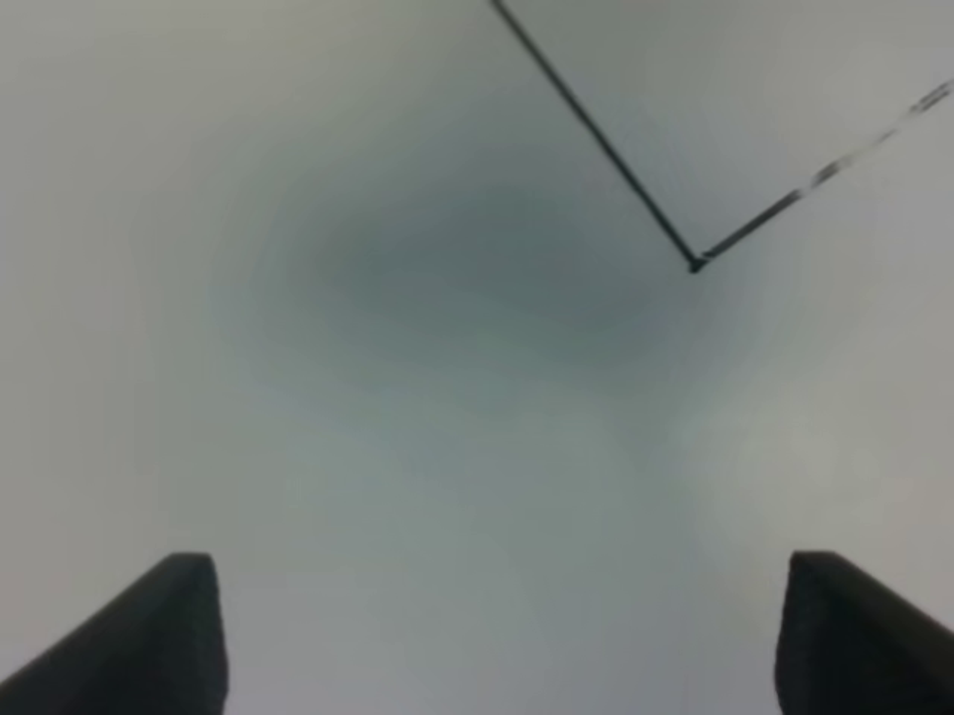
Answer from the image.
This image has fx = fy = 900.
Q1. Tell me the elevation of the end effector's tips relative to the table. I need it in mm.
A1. 160 mm

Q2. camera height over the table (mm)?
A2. 276 mm

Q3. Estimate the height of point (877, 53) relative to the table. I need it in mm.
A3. 0 mm

